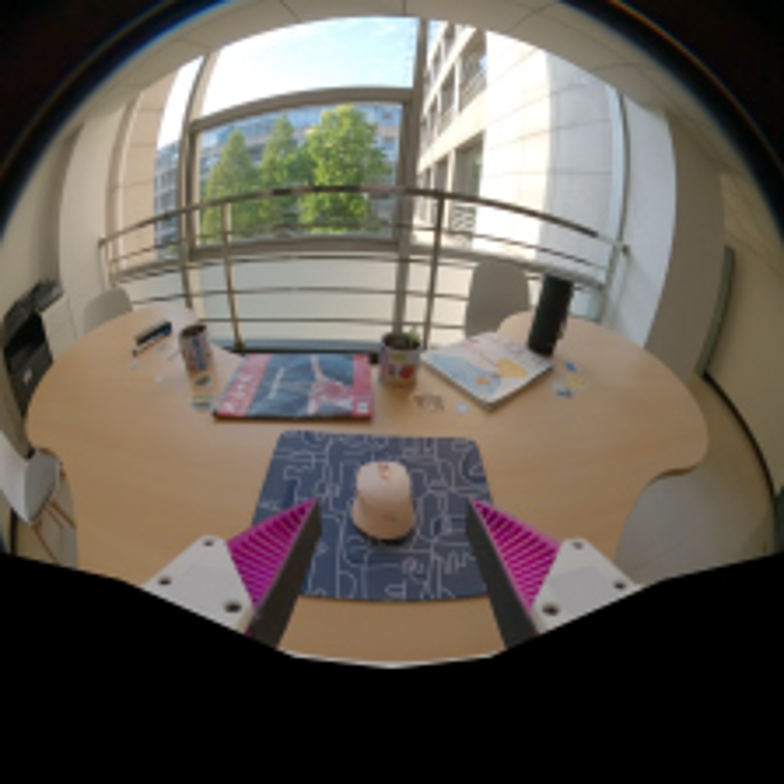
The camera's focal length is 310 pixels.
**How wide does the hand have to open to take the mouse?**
58 mm.

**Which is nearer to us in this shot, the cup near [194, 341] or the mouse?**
The mouse.

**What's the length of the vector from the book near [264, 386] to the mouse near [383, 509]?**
346 mm.

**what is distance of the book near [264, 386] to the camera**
537 mm.

